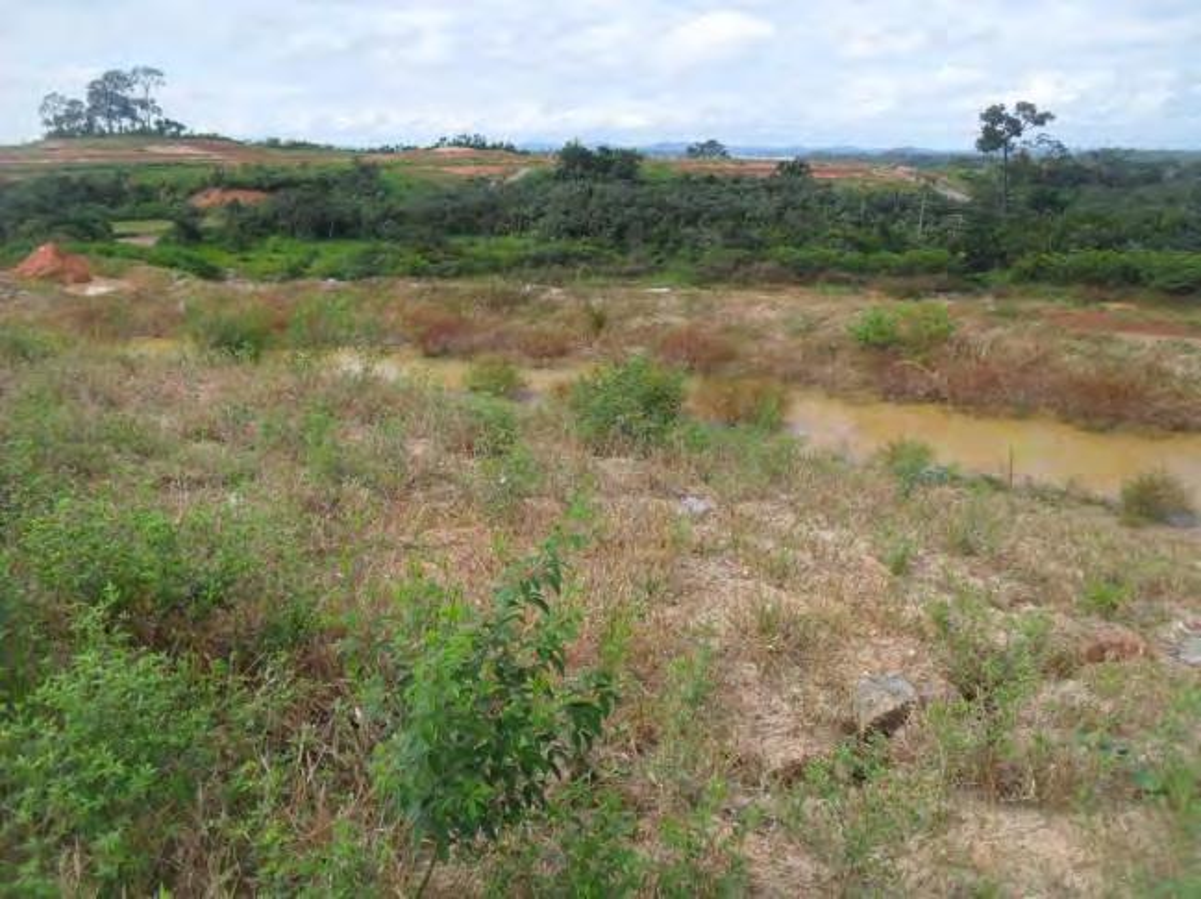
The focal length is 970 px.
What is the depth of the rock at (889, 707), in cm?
325.0
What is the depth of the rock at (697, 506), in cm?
539.8
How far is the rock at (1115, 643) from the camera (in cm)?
391.8
